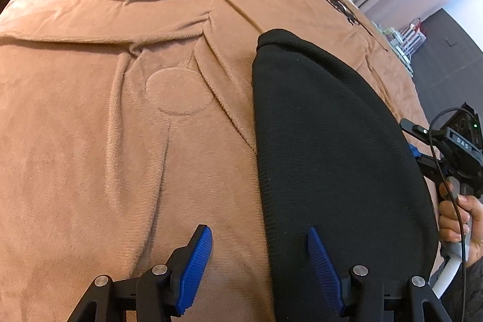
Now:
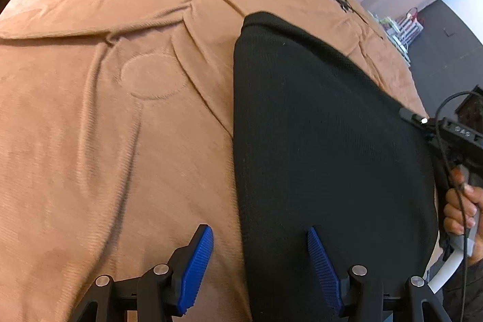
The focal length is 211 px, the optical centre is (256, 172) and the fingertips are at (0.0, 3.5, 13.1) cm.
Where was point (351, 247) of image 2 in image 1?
[357, 249]
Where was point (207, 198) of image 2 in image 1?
[235, 213]
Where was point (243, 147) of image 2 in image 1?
[265, 162]
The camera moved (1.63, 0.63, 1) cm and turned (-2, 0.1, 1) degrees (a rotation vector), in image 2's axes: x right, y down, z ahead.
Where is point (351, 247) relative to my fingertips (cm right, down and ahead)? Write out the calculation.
Same point in image 1: (357, 249)
Lens distortion: too large to triangulate
Depth by eye ≈ 14.8 cm
Right of the camera ≈ 7.5 cm
Down from the camera ≈ 5.9 cm
From the fingertips = (right, down, depth) - fingertips = (7.5, 5.9, 14.8) - (0.0, 3.5, 13.1) = (7.5, 2.4, 1.7) cm
If I closed now, would that point be between the fingertips? no
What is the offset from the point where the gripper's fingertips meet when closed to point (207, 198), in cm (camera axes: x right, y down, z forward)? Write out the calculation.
Same point in image 1: (235, 213)
Lens distortion: small
Corrected for the turn = (235, 213) rotated by (2, -0.1, -1) degrees = (235, 206)
Shift in x = 235 - 207 = 28 px
Pixels from centre = 235 - 256 = -21 px
Depth = (focal length × move right - pixels from centre × move ahead) / shift = (211 × 1.63 - (-21) × 1) / 28 = (343.93 - (-21)) / 28 = 364.93 / 28 = 13.0 cm
Right of the camera = (x - centre x) × depth / focal length = (207 - 256) × 13.0 / 211 = -3.0 cm
Down from the camera = (y - centre y) × depth / focal length = (198 - 172) × 13.0 / 211 = 1.6 cm
From the fingertips = (right, down, depth) - fingertips = (-3.0, 1.6, 13.0) - (0.0, 3.5, 13.1) = (-3.0, -1.9, -0.1) cm
If I closed now, would that point be between the fingertips? maybe
